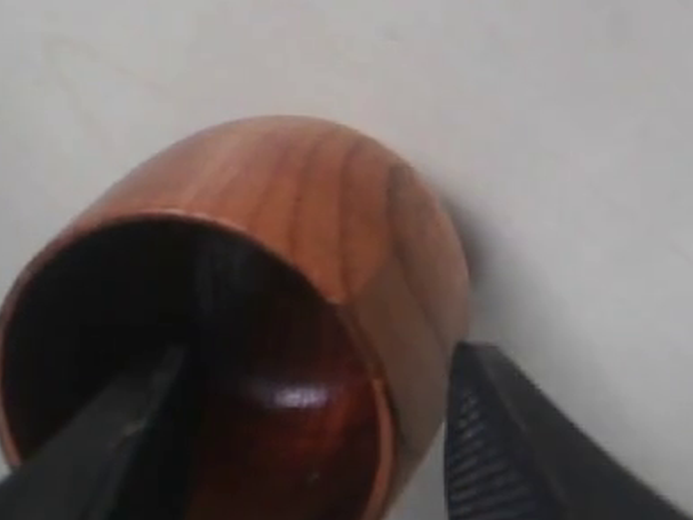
The wooden cup seen at (302, 228) appears at a camera distance of 12 centimeters.
distance from the surface at (404, 201) to the surface at (192, 112) is roughly 8 centimeters
Going straight from the wooden cup seen at (302, 228) to the surface at (48, 458) covers 5 centimeters.
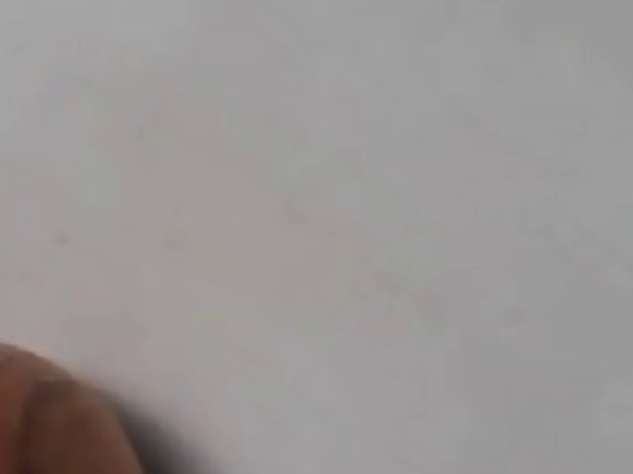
The surface at (218, 57) appears at a camera distance of 21 centimeters.
distance from the surface at (466, 411) to the surface at (205, 187) is roughly 6 centimeters
Going straight from the surface at (218, 57) to the surface at (443, 193) covers 5 centimeters.
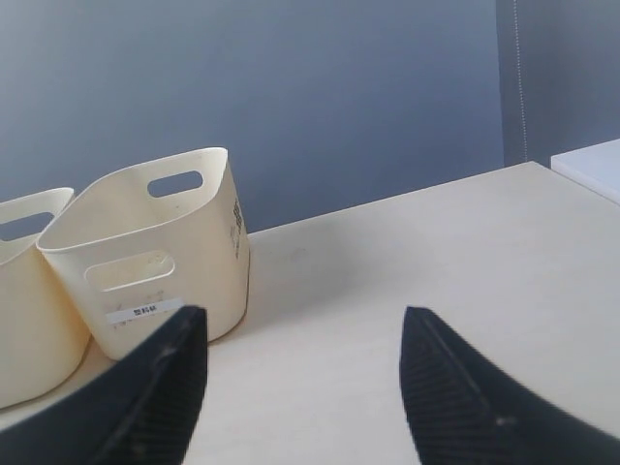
The surface at (468, 240) appears at a camera distance of 54 centimeters.
distance from the dark blue wall seen at (339, 97) to the surface at (81, 75) is roughly 48 centimeters
Going straight from the surface at (601, 29) to the surface at (542, 242) covers 44 centimeters.
